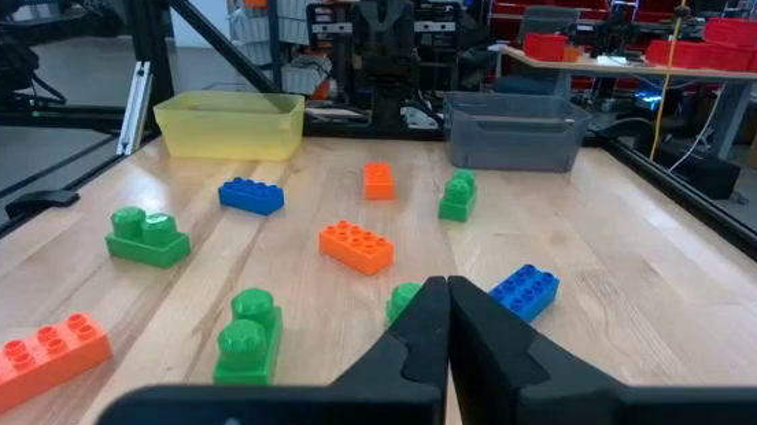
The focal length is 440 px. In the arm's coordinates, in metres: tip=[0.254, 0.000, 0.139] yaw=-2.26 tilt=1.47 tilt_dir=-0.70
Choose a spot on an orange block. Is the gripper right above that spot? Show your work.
Orange block: pixel (37, 361)
Spot straight below the gripper: below the picture
Offset right in the picture ≈ -0.213 m
Offset up in the picture ≈ 0.101 m
Picture right, in the arm's axes = (cos(yaw), sin(yaw)) = (cos(-2.26), sin(-2.26)) = (-0.636, -0.772)
Picture up, in the arm's axes = (-sin(yaw), cos(yaw)) = (0.772, -0.636)
Move = offset right × picture right + offset up × picture up = -0.213 × (-0.636, -0.772) + 0.101 × (0.772, -0.636) = (0.213, 0.100) m
New position = tip + move = (0.254, 0.000) + (0.213, 0.100) = (0.467, 0.100) m
Distance to move = √(0.213² + 0.100²) = 0.235 m
Lined up (within 0.02 m)? 0.235 ≥ 0.02, so no
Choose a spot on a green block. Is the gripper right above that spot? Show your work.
Green block: pixel (147, 241)
Spot straight below the gripper: below the picture
Offset right in the picture ≈ -0.214 m
Offset up in the picture ≈ 0.229 m
Picture right, in the arm's axes = (cos(yaw), sin(yaw)) = (cos(-2.26), sin(-2.26)) = (-0.636, -0.772)
Picture up, in the arm's axes = (-sin(yaw), cos(yaw)) = (0.772, -0.636)
Move = offset right × picture right + offset up × picture up = -0.214 × (-0.636, -0.772) + 0.229 × (0.772, -0.636) = (0.313, 0.020) m
New position = tip + move = (0.254, 0.000) + (0.313, 0.020) = (0.567, 0.020) m
Distance to move = √(0.313² + 0.020²) = 0.314 m
Lined up (within 0.02 m)? 0.314 ≥ 0.02, so no
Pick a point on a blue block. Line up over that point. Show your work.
Blue block: pixel (525, 292)
Spot straight below the gripper: below the picture
Offset right in the picture ≈ 0.089 m
Offset up in the picture ≈ 0.182 m
Picture right, in the arm's axes = (cos(yaw), sin(yaw)) = (cos(-2.26), sin(-2.26)) = (-0.636, -0.772)
Picture up, in the arm's axes = (-sin(yaw), cos(yaw)) = (0.772, -0.636)
Move = offset right × picture right + offset up × picture up = 0.089 × (-0.636, -0.772) + 0.182 × (0.772, -0.636) = (0.084, -0.184) m
New position = tip + move = (0.254, 0.000) + (0.084, -0.184) = (0.338, -0.184) m
Distance to move = √(0.084² + (-0.184)²) = 0.202 m
Lined up before moving (within 0.02 m)? 0.202 ≥ 0.02, so no
